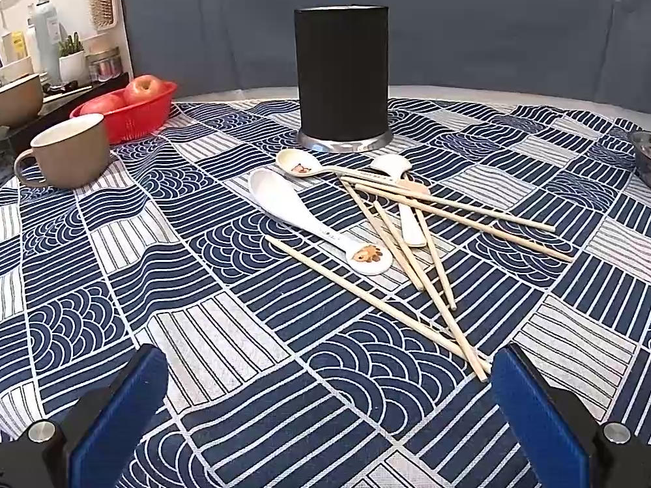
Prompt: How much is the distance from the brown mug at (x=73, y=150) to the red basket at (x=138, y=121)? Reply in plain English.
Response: The brown mug at (x=73, y=150) and the red basket at (x=138, y=121) are 15.6 cm apart.

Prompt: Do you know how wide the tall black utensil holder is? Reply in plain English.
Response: From the image, the width of the tall black utensil holder is estimated at 9.9 cm.

